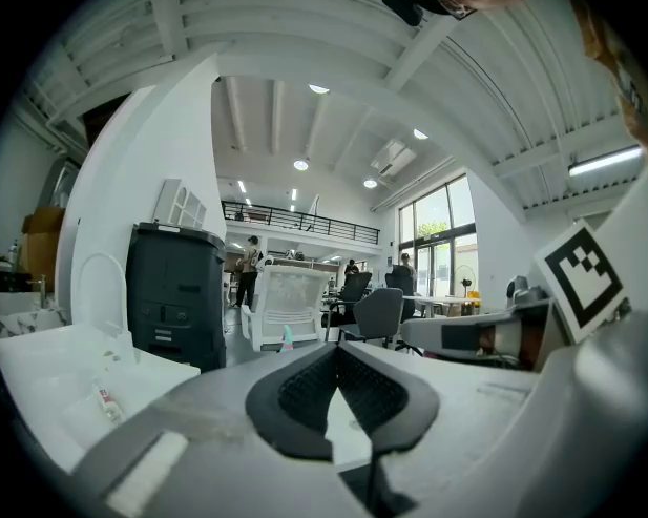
Prompt: i need the depth for the spot at pixel (260, 234)
(in meters)
Response: 5.20 meters

Prompt: What's the depth to the spot at pixel (439, 346) (meters)?
Response: 0.09 meters

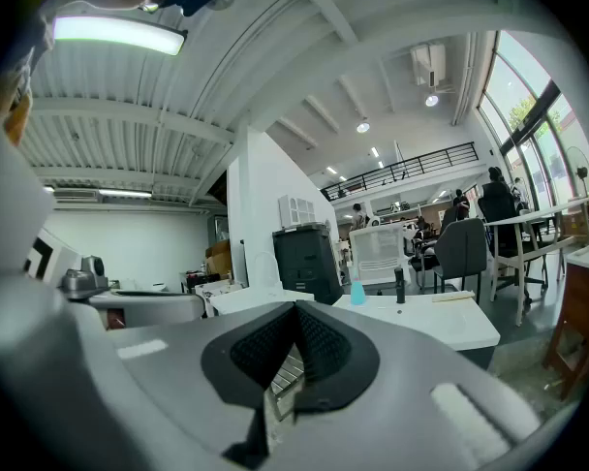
Prompt: i need the depth for the spot at pixel (298, 277)
(in meters)
Response: 1.44 meters

Prompt: What's the depth to the spot at pixel (271, 103) (meters)?
Response: 1.22 meters

